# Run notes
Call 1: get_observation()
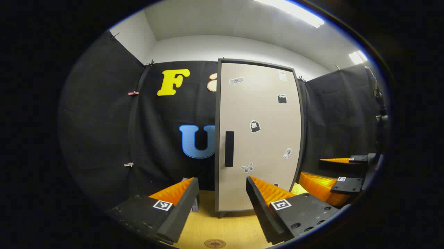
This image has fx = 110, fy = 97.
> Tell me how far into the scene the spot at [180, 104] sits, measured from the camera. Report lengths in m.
0.853 meters
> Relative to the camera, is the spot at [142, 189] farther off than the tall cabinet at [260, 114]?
Yes
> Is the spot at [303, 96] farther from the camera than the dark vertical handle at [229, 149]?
Yes
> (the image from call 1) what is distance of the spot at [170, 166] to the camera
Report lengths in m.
0.824 meters
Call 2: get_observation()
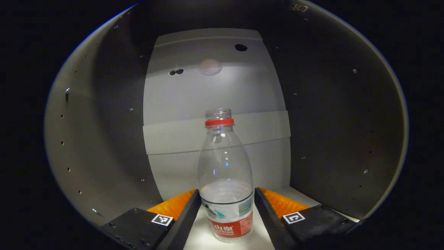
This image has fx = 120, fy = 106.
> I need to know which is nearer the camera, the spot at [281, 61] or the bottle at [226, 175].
The bottle at [226, 175]
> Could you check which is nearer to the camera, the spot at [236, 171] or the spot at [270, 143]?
The spot at [236, 171]
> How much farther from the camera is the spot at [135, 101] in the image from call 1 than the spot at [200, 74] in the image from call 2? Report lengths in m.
0.514 meters
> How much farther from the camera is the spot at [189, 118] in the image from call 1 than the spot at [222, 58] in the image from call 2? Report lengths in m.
0.565 meters
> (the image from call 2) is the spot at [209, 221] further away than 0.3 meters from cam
No
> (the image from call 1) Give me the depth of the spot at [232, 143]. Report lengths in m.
0.370 meters
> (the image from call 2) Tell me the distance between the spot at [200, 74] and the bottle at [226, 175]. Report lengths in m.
0.265 meters
